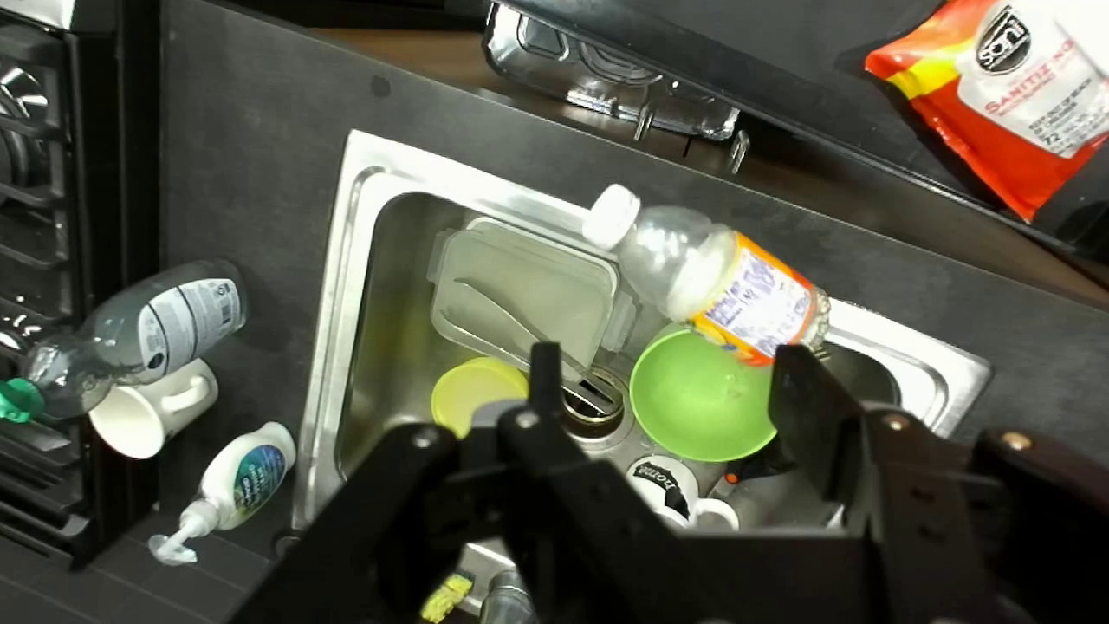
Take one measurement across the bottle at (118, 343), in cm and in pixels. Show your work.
Actual size ~ 7.0 cm
Edges: (98, 308), (141, 384)
Apparent size = sqrt((141 - 98)**2 + (384 - 308)**2) = 87 px
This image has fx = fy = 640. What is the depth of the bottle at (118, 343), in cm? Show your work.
Distance from the camera = focal length * actual size / apparent size = 640 * 7.0 / 87 = 51.5 cm
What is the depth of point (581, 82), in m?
0.535
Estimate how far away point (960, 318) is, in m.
0.480
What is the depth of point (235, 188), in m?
0.605
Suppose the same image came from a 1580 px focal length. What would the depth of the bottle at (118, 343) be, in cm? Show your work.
Distance from the camera = focal length * actual size / apparent size = 1580 * 7.0 / 87 = 127.1 cm
